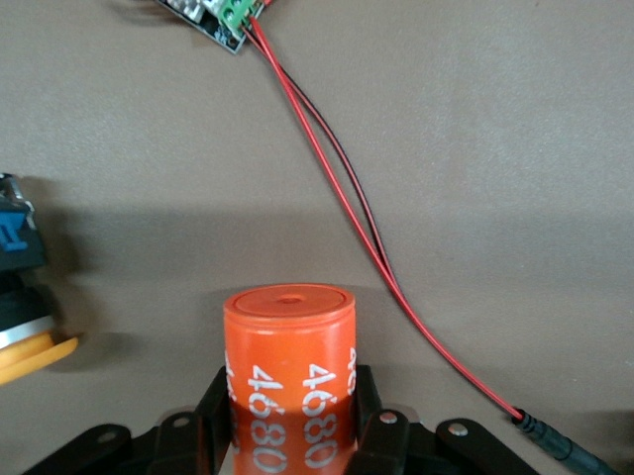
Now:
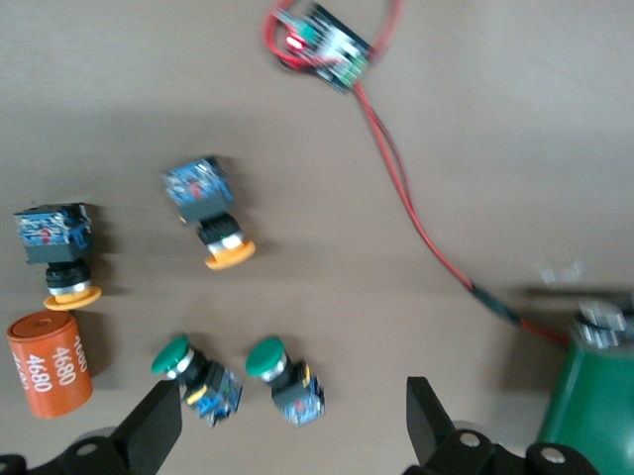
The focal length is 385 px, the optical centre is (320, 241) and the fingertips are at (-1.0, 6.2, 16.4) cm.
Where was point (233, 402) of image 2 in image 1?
out of view
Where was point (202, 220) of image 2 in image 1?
out of view
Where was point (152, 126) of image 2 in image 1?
out of view
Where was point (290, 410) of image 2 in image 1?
out of view
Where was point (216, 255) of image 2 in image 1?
out of view
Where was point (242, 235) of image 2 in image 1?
[51, 325]
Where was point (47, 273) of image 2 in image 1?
out of view
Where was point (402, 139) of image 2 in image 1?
[357, 148]
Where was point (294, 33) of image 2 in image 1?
out of view
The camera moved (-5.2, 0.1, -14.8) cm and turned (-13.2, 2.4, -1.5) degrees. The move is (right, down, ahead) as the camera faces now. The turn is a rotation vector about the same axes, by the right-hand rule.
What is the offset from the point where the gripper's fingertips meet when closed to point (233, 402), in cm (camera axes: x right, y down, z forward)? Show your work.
Match in image 1: out of view, so can't triangulate
Depth by eye ≈ 33.9 cm
Right of the camera = (x − centre x) × depth ÷ focal length = (233 − 320) × 33.9 ÷ 385 = -7.7 cm
Down from the camera = (y − centre y) × depth ÷ focal length = (402 − 241) × 33.9 ÷ 385 = 14.2 cm
From the fingertips = (right, down, depth) − fingertips = (-7.7, 14.2, 33.9) − (-1.0, 6.2, 16.4) = (-6.7, 8.0, 17.5) cm
Is that point where the fingertips would close? no
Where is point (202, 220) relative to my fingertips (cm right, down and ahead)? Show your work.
Match in image 1: out of view, so can't triangulate
Depth by eye ≈ 28.1 cm
Right of the camera = (x − centre x) × depth ÷ focal length = (202 − 320) × 28.1 ÷ 385 = -8.6 cm
Down from the camera = (y − centre y) × depth ÷ focal length = (220 − 241) × 28.1 ÷ 385 = -1.5 cm
From the fingertips = (right, down, depth) − fingertips = (-8.6, -1.5, 28.1) − (-1.0, 6.2, 16.4) = (-7.6, -7.7, 11.7) cm
Is that point where the fingertips would close? no
